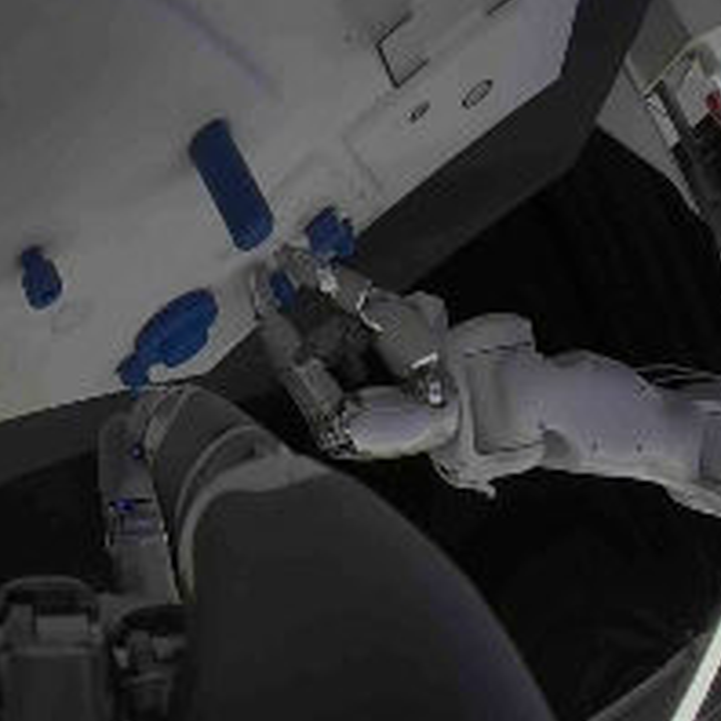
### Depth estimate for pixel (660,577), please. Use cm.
Approximately 129.8 cm

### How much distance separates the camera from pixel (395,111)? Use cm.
Approximately 26.1 cm

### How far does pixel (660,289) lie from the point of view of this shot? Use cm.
Approximately 144.7 cm

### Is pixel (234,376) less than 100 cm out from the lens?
Yep

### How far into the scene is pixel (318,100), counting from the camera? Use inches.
Approximately 8.8 in

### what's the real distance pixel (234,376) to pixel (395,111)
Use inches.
Approximately 14.3 in

